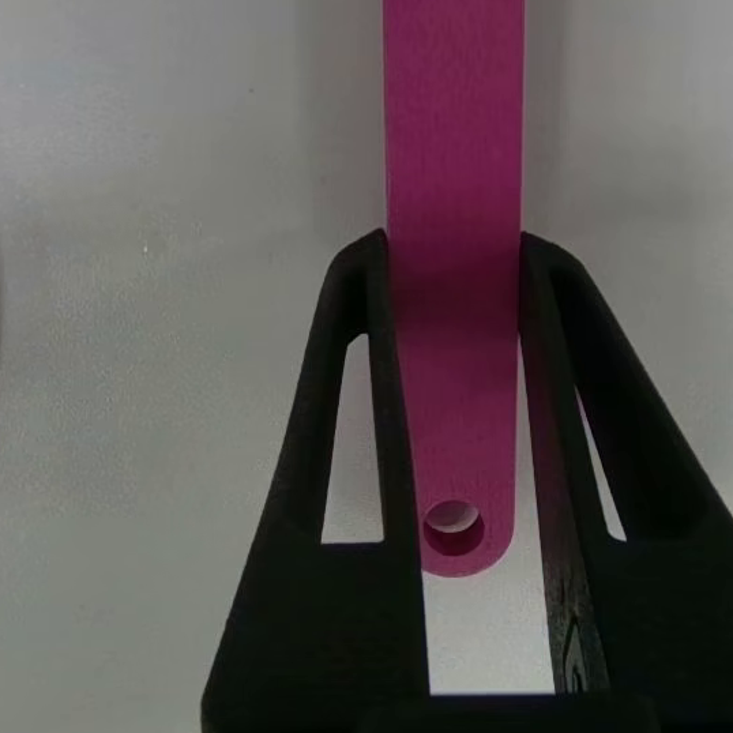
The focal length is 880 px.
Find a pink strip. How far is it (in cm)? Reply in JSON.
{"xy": [450, 345], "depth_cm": 11.7}
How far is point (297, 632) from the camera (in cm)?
7.2
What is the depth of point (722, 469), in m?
0.14
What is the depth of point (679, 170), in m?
0.13
